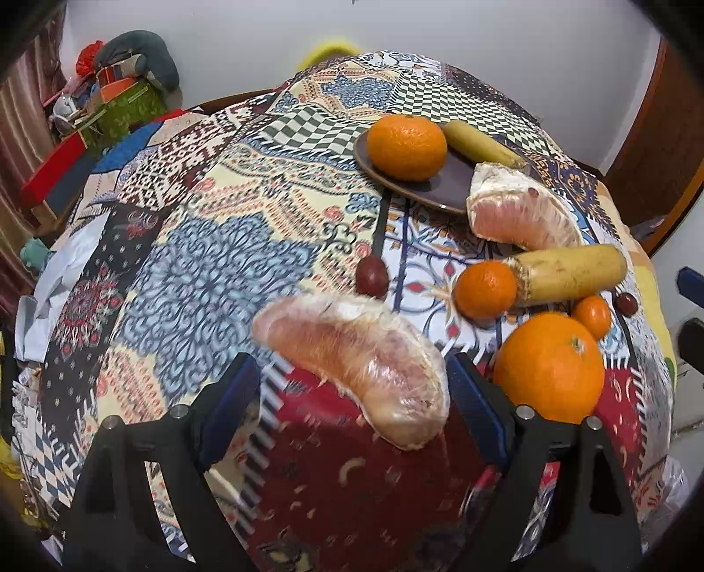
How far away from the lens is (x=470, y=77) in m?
0.442

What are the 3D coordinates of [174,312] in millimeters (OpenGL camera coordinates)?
(-101, -16, -129)

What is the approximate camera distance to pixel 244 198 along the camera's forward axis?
0.186 m

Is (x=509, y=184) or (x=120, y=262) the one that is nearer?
(x=509, y=184)

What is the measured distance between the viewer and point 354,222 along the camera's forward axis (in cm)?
17.8

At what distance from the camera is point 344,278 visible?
15.6 centimetres

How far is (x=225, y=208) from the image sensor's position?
0.177 metres

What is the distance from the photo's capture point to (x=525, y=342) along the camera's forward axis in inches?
3.98

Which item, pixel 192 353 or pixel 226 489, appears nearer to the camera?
pixel 226 489

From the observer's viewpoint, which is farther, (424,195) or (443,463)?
(424,195)

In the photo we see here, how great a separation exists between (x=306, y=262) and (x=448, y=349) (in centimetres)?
9.5

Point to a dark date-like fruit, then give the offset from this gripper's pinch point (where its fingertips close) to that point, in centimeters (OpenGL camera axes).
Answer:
[372, 275], offset (1.1, 3.9, -1.2)

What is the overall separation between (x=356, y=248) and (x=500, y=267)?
8.8 cm

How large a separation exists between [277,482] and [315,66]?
2.523ft

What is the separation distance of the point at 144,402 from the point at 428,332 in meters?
0.162

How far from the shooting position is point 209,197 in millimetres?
178

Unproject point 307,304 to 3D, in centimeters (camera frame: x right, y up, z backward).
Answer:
(-2.1, -1.0, -12.6)

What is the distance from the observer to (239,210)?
0.180 meters
